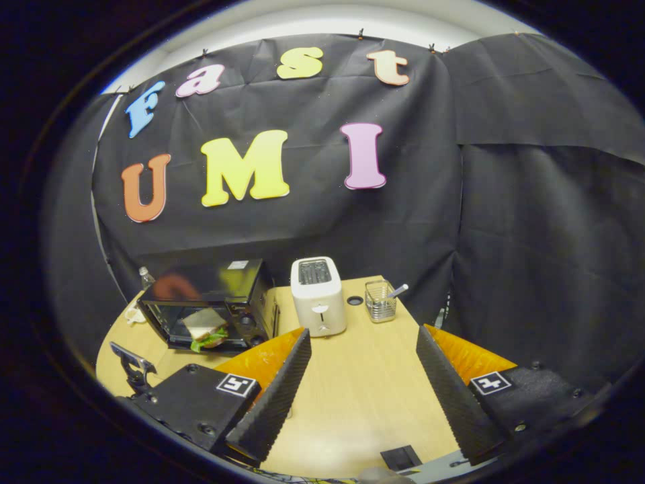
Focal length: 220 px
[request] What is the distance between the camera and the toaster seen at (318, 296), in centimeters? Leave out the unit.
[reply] 48.2
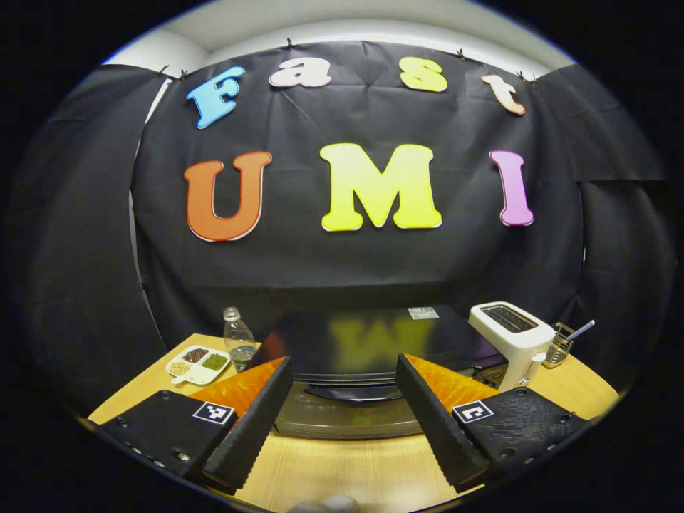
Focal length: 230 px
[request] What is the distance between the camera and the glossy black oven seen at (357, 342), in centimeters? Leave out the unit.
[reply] 26.8
